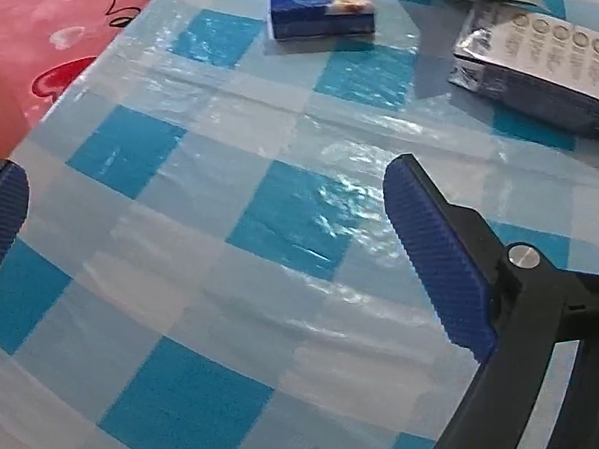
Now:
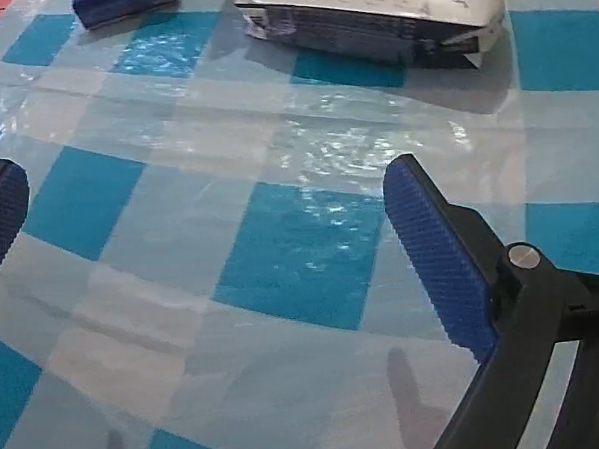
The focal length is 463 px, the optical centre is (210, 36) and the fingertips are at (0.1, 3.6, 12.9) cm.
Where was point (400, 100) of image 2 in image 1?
[572, 162]
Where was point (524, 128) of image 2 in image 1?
out of view
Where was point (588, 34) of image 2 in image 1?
out of view
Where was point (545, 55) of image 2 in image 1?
out of view
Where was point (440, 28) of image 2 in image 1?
out of view
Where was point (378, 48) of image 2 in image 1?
[566, 118]
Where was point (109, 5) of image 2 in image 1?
[310, 22]
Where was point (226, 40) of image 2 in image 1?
[430, 83]
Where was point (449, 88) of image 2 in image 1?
out of view
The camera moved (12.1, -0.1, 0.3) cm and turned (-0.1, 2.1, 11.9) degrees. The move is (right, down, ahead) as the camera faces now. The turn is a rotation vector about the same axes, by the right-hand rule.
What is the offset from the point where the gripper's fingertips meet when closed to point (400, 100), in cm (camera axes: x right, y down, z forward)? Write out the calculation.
Same point in image 1: (572, 162)
Lens distortion: too large to triangulate
Estimated depth ≈ 19.6 cm
Right of the camera ≈ 8.6 cm
Down from the camera ≈ 2.9 cm
From the fingertips = (right, down, depth) - fingertips = (8.6, 2.9, 19.6) - (0.1, 3.6, 12.9) = (8.5, -0.7, 6.7) cm
Between the fingers? no
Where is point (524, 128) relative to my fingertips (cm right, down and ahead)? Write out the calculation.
Same point in image 1: out of view, so can't triangulate
Estimated depth ≈ 16.0 cm
Right of the camera ≈ 13.3 cm
Down from the camera ≈ 3.9 cm
From the fingertips = (right, down, depth) - fingertips = (13.3, 3.9, 16.0) - (0.1, 3.6, 12.9) = (13.2, 0.3, 3.1) cm
Between the fingers? no
